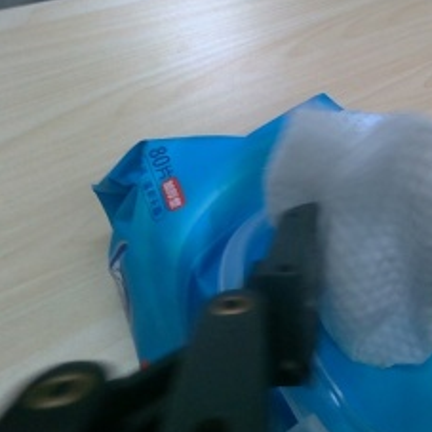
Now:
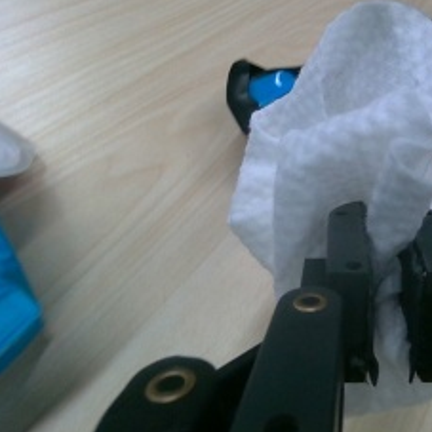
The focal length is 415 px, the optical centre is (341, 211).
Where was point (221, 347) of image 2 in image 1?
out of view
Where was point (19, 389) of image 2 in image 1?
out of view
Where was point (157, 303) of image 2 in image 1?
out of view
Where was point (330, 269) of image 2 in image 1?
on the gripper
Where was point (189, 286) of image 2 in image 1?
out of view
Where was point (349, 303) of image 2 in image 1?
on the gripper
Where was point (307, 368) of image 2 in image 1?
on the gripper
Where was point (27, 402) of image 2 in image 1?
out of view
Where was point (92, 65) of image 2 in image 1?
out of view
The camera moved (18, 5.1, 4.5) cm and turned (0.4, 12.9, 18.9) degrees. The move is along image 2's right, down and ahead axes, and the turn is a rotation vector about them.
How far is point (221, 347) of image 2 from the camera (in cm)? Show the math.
Match in image 1: out of view, so can't triangulate
Estimated depth ~ 15.1 cm
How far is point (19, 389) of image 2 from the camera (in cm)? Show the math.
Match in image 1: out of view, so can't triangulate
Estimated depth ~ 13.2 cm
